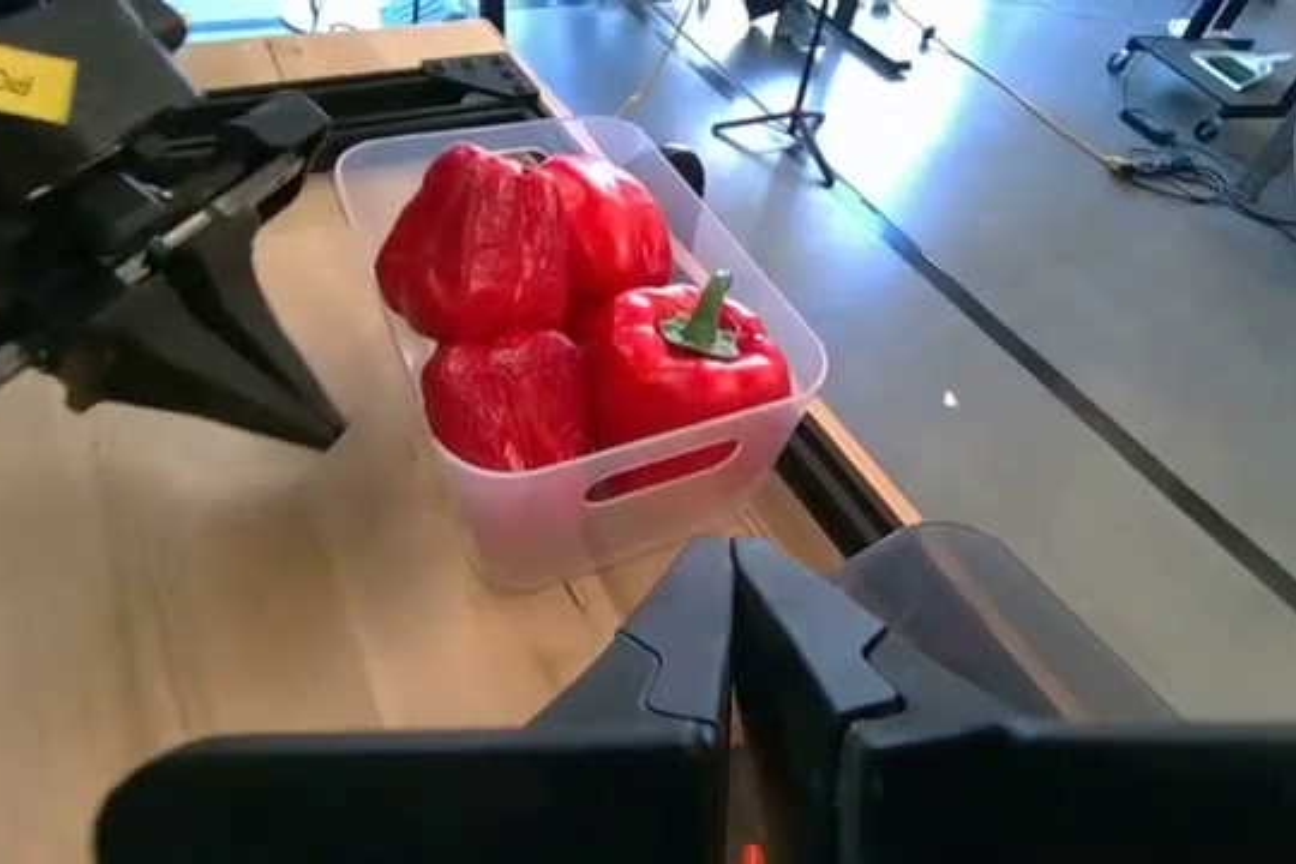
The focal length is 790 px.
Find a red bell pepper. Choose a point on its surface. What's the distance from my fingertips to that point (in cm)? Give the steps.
Where the fingertips would meet: at (744, 571), depth ≈ 10.9 cm
Red bell pepper: at (474, 250), depth ≈ 27.9 cm
Ahead = object depth − fingertip depth = 27.9 − 10.9 = 17.0 cm
Right of the fingertips ≈ -8.0 cm
Down from the fingertips ≈ -8.5 cm
Distance = √(ahead² + right² + down²) = √(17.0² + (-8.0)² + (-8.5)²) = 20.6 cm
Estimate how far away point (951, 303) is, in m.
1.937
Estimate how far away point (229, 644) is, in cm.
26.4
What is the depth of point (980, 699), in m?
0.063
